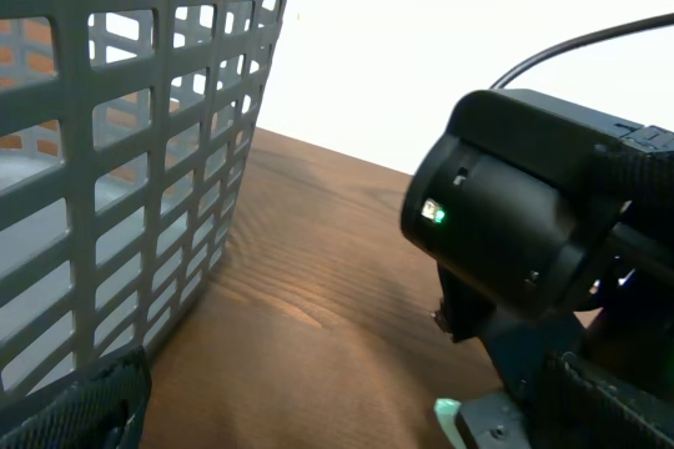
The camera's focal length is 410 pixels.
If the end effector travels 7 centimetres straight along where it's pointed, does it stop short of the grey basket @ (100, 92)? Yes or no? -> No
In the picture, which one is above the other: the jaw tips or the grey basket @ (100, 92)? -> The grey basket @ (100, 92)
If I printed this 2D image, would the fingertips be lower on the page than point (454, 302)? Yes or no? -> Yes
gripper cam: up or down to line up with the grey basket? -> up
